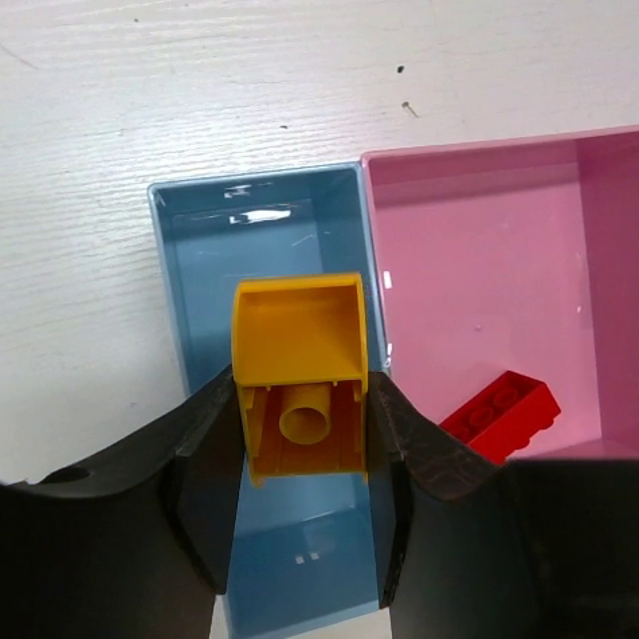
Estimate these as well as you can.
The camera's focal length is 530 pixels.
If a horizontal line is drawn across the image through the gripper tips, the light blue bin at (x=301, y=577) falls below it.
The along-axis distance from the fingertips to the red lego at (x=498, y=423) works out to 4.0 cm.
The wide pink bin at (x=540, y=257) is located 19.0 cm from the end effector's fingertips.
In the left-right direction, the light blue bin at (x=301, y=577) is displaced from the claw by 0.4 cm left.
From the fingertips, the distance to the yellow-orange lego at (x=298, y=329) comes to 1.8 cm.
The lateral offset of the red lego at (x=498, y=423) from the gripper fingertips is 8.8 cm right.
